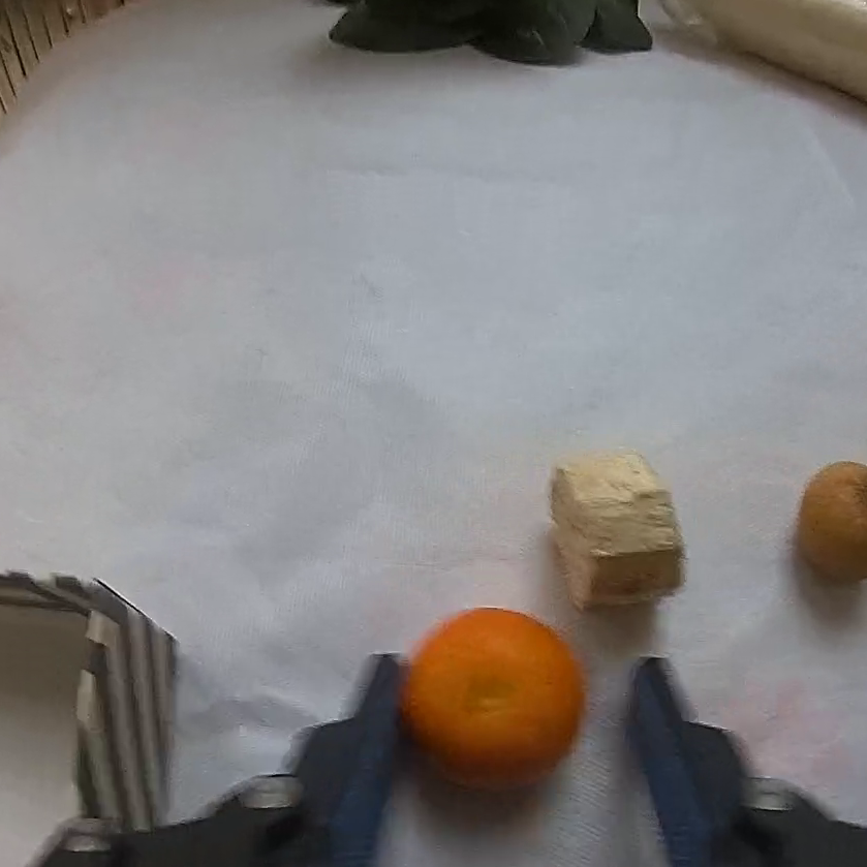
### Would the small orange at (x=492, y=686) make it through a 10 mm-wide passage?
No.

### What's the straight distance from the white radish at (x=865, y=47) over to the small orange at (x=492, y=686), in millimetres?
372

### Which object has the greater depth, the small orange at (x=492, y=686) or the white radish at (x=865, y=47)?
white radish

